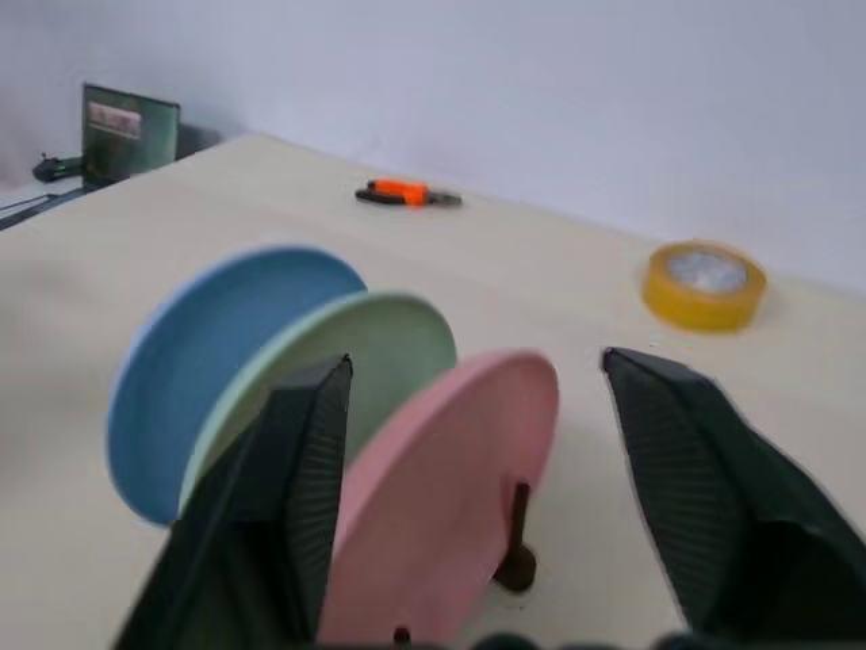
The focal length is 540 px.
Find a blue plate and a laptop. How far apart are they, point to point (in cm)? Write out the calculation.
Blue plate: pixel (206, 332), depth ≈ 28.1 cm
Laptop: pixel (130, 129), depth ≈ 108.2 cm
Difference in the image plane ≈ 63.5 cm
Depth difference = 108.2 - 28.1 = 80.1 cm
Total distance = √(difference in the image plane² + depth difference²) = √(63.5² + 80.1²) = 102.2 cm
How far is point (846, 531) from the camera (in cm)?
6.2
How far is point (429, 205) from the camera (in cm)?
71.6
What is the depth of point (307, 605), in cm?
7.1
